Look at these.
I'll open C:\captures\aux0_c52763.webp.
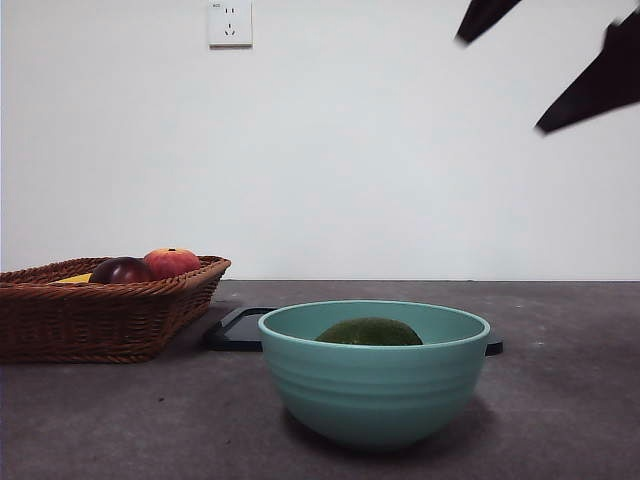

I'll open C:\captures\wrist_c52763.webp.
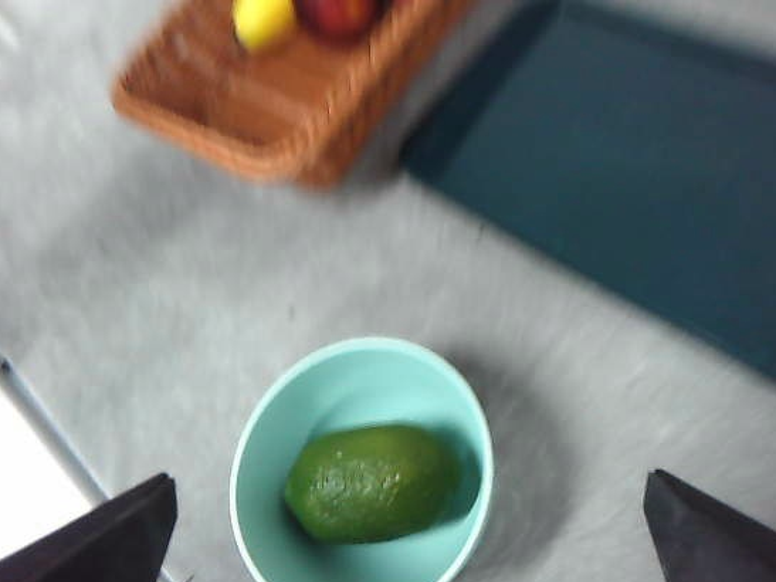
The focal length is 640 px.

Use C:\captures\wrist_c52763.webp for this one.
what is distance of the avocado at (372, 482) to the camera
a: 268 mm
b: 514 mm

a

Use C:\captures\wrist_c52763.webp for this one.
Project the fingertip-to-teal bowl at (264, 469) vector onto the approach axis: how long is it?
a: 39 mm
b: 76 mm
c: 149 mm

c

